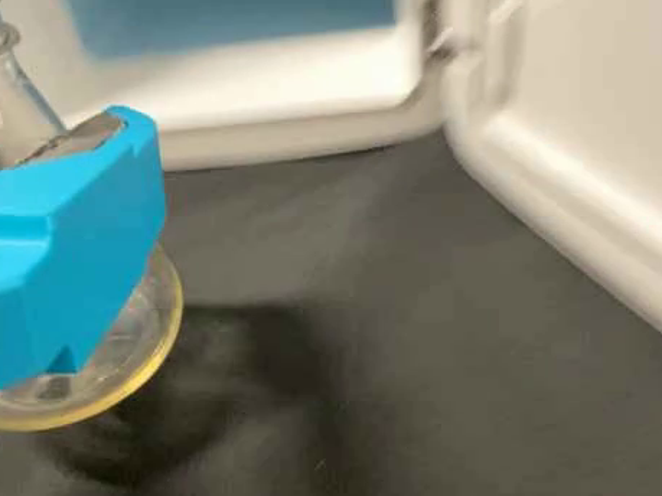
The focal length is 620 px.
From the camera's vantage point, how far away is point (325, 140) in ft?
1.13

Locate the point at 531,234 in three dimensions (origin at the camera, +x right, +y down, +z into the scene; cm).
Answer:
(8.4, -0.6, 26.7)

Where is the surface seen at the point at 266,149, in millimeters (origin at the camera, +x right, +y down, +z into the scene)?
(-36, -55, 351)

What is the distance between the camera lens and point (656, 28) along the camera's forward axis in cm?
19.9

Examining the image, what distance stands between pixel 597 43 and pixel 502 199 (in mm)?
82

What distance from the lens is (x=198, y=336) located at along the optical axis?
0.24 m

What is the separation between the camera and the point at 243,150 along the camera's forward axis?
0.35 m

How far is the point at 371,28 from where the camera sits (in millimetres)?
390

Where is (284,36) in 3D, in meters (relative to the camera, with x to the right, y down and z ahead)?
(-0.029, -0.132, 0.397)

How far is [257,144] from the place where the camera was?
1.150ft

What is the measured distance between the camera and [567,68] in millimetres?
242

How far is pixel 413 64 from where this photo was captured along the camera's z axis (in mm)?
342

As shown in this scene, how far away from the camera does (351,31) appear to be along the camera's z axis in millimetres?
391
